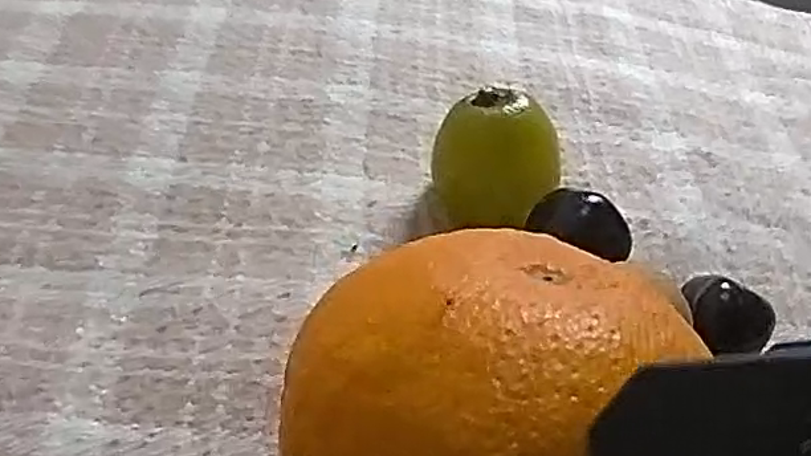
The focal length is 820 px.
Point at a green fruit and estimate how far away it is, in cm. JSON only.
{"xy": [498, 150], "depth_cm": 19.2}
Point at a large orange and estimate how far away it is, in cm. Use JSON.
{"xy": [453, 371], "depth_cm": 10.2}
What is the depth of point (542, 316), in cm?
10.9
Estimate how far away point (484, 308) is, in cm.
10.9
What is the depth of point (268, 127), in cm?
20.9
